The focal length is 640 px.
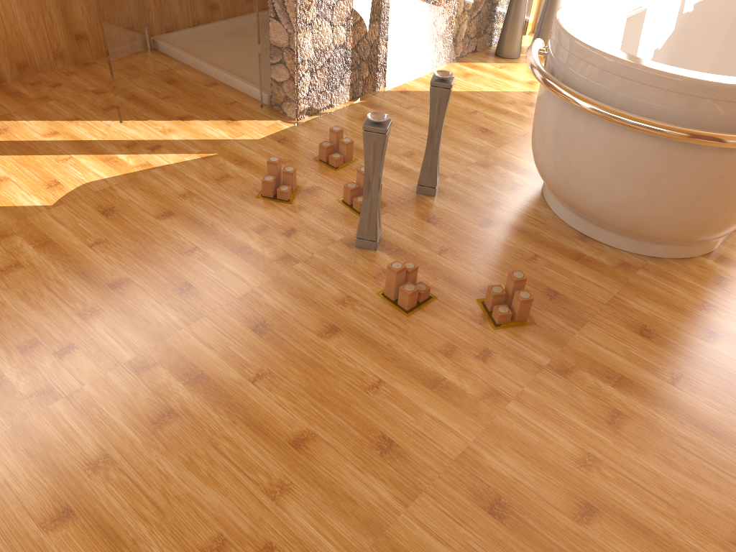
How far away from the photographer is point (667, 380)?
1817mm

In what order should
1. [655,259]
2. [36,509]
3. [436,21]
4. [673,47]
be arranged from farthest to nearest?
[436,21]
[673,47]
[655,259]
[36,509]

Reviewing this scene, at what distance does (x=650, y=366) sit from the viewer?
1.86 m

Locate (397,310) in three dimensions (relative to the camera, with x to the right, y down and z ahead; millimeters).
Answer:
(93, 106, 1977)

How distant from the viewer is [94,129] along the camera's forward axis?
9.06ft

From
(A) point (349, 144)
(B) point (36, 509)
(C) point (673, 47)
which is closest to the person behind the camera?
(B) point (36, 509)

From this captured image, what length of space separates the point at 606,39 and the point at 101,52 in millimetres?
2512

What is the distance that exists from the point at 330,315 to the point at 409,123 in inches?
54.5

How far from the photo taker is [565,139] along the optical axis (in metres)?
2.12

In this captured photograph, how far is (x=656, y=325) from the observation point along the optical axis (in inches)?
78.6

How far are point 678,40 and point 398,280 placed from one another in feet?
6.91

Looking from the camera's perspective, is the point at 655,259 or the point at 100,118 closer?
the point at 655,259

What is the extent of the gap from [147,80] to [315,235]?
5.10 ft

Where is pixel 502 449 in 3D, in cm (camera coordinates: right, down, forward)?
(34, 43, 160)

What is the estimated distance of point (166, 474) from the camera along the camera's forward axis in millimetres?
1484

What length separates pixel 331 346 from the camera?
6.03ft

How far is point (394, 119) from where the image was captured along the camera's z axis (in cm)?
303

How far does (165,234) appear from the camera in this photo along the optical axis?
2.21 metres

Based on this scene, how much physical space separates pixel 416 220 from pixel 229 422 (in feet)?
3.59

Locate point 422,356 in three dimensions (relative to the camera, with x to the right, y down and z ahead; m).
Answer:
(0.16, 0.23, 1.83)

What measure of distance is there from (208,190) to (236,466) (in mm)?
1254

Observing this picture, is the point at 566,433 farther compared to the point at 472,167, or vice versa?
the point at 472,167

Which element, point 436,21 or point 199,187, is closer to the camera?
point 199,187
